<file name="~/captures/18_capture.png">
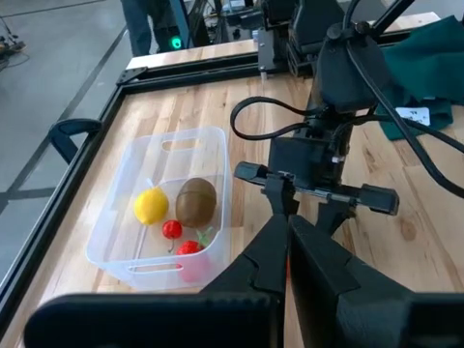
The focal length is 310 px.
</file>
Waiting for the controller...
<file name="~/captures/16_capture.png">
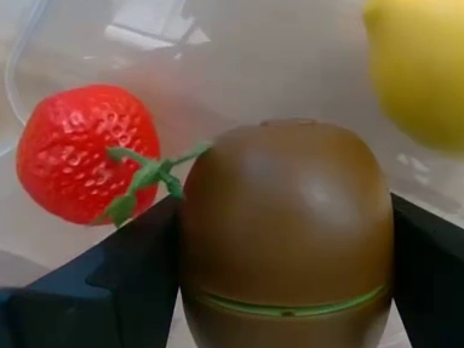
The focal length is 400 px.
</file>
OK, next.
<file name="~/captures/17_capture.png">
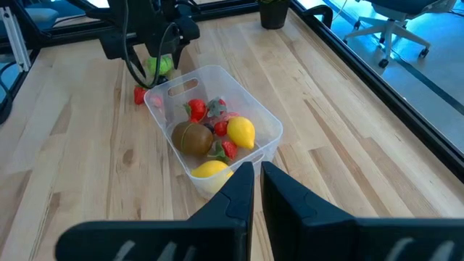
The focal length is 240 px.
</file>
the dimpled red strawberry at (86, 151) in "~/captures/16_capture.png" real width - 3.7 centimetres.
